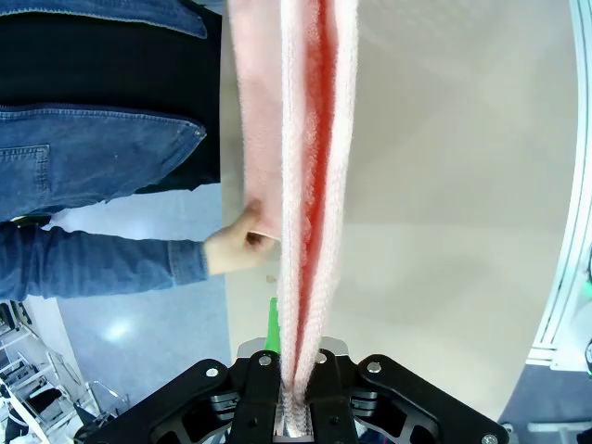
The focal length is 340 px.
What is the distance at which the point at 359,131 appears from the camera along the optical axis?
0.495 metres

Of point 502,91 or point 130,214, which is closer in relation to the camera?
point 502,91

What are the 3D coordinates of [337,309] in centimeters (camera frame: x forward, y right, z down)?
(58.1, 7.3, 15.5)

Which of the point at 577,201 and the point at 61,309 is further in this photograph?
the point at 61,309

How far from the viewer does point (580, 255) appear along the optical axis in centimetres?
51.0

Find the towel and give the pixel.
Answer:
(309, 185)

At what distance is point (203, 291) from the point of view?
1899 mm

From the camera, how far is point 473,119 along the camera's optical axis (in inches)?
16.79

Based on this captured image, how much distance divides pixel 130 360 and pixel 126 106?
272.3 cm

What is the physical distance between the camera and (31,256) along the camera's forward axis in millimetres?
371

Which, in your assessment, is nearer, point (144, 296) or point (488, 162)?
point (488, 162)

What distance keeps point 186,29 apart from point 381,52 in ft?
0.999

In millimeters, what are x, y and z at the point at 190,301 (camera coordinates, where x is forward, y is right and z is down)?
(1964, -648, 489)

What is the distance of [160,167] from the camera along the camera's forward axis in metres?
0.490

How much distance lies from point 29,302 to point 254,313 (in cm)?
426.9

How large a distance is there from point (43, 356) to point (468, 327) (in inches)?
199.40

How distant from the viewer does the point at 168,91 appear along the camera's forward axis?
456 mm

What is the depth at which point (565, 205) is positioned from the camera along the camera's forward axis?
395 mm
